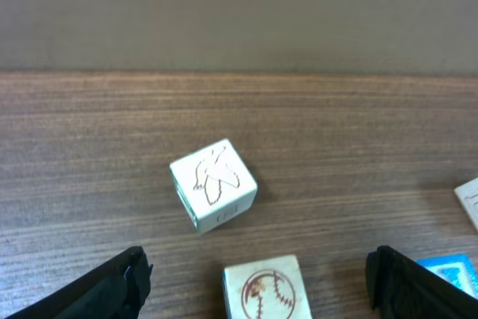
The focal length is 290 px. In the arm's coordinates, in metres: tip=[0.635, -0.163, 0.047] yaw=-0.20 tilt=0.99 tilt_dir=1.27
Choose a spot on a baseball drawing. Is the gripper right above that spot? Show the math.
Baseball drawing: at (264, 290)
Where the gripper would land: (251, 273)
Offset right in the image ~ 0.005 m
Offset up in the image ~ -0.006 m
Image right, in the arm's axes = (cos(yaw), sin(yaw)) = (cos(-0.20), sin(-0.20)) = (0.980, -0.199)
Image up, in the arm's axes = (-sin(yaw), cos(yaw)) = (0.199, 0.980)
Move = offset right * image right + offset up * image up = 0.005 * (0.980, -0.199) + (-0.006) * (0.199, 0.980) = (0.004, -0.007) m
New position = tip + move = (0.635, -0.163) + (0.004, -0.007) = (0.639, -0.170) m
Length of the move = sqrt(0.004**2 + (-0.007)**2) = 0.008 m
Lined up (within 0.02 m)? 0.008 < 0.02, so yes
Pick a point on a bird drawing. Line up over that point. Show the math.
Bird drawing: at (214, 184)
Where the gripper would land: (251, 273)
Offset right in the image ~ -0.019 m
Offset up in the image ~ 0.037 m
Image right, in the arm's axes = (cos(yaw), sin(yaw)) = (cos(-0.20), sin(-0.20)) = (0.980, -0.199)
Image up, in the arm's axes = (-sin(yaw), cos(yaw)) = (0.199, 0.980)
Move = offset right * image right + offset up * image up = -0.019 * (0.980, -0.199) + 0.037 * (0.199, 0.980) = (-0.011, 0.040) m
New position = tip + move = (0.635, -0.163) + (-0.011, 0.040) = (0.624, -0.123) m
Length of the move = sqrt((-0.011)**2 + 0.040**2) = 0.041 m
Lined up already (within 0.02 m)? 0.041 >= 0.02, so no
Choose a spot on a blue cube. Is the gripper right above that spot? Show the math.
Blue cube: at (453, 271)
Where the gripper would land: (251, 273)
Offset right in the image ~ 0.090 m
Offset up in the image ~ 0.003 m
Image right, in the arm's axes = (cos(yaw), sin(yaw)) = (cos(-0.20), sin(-0.20)) = (0.980, -0.199)
Image up, in the arm's axes = (-sin(yaw), cos(yaw)) = (0.199, 0.980)
Move = offset right * image right + offset up * image up = 0.090 * (0.980, -0.199) + 0.003 * (0.199, 0.980) = (0.089, -0.015) m
New position = tip + move = (0.635, -0.163) + (0.089, -0.015) = (0.724, -0.178) m
Length of the move = sqrt(0.089**2 + (-0.015)**2) = 0.090 m
Lined up (within 0.02 m)? 0.090 >= 0.02, so no
